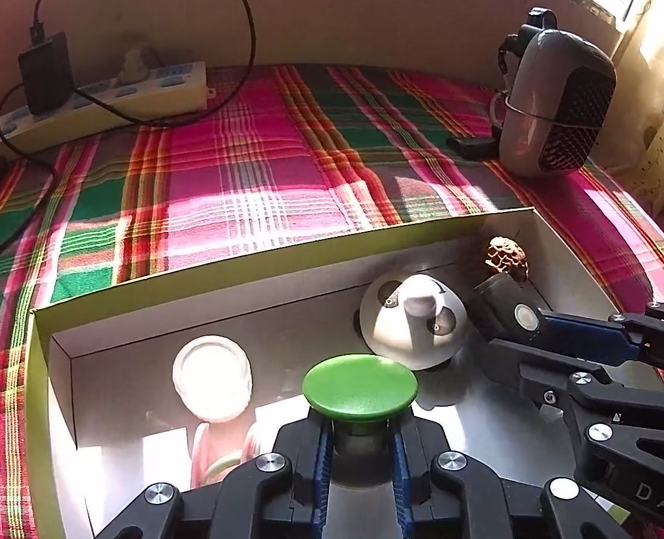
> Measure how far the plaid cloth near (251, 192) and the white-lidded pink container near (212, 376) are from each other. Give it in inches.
4.9 inches
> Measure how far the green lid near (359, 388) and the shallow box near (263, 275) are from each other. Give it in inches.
2.4 inches
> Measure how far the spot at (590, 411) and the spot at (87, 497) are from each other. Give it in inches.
6.8 inches
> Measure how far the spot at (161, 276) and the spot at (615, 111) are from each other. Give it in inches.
30.3 inches
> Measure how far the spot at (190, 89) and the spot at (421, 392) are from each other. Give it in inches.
11.1 inches
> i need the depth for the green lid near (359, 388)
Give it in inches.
3.8 inches
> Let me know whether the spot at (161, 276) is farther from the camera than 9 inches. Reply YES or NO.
NO
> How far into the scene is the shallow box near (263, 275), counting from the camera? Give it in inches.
5.5 inches
